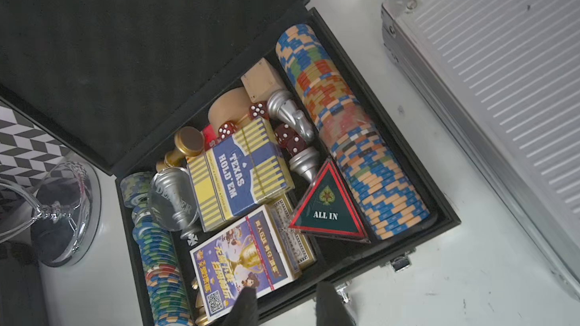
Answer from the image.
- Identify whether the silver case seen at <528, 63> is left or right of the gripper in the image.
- Easy: right.
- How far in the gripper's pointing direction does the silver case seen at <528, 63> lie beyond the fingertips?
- 8.3 centimetres along the approach axis.
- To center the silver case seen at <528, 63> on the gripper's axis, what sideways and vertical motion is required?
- You'd move 13.7 centimetres right and 6.1 centimetres up.
